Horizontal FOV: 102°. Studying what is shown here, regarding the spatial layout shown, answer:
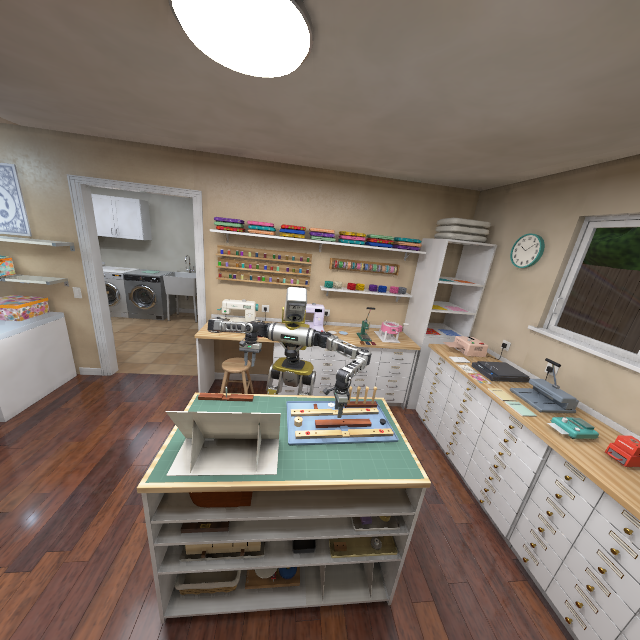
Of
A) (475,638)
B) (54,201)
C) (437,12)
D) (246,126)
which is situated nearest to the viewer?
(437,12)

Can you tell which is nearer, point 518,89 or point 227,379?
point 518,89

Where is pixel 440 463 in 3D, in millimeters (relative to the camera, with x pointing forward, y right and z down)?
(2280, 1069, 1274)

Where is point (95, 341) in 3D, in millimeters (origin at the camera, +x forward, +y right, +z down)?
(2889, -2526, 242)

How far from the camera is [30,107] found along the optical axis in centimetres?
180.6

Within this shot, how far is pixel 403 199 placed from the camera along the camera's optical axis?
108.15 inches

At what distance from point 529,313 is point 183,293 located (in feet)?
16.417

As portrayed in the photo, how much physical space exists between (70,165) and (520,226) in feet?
13.506

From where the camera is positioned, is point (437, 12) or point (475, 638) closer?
point (437, 12)

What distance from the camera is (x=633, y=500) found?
107.7 cm

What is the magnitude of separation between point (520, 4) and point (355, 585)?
7.876ft

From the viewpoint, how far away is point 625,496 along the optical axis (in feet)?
3.582

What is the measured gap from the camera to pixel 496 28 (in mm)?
784

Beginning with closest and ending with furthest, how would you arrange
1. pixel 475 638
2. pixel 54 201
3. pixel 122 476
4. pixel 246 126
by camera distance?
pixel 475 638, pixel 246 126, pixel 122 476, pixel 54 201

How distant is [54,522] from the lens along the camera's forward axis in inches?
60.99

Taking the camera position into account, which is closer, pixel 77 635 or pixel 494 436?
pixel 77 635

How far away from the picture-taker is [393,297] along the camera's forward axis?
3.084 m

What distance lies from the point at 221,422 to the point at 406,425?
7.354 ft

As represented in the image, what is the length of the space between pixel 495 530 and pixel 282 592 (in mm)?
1476

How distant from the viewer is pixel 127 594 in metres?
1.286

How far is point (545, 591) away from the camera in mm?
1406

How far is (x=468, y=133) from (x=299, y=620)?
274.1 centimetres

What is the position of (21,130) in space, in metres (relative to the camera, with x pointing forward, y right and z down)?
(2.248, -2.613, -1.659)
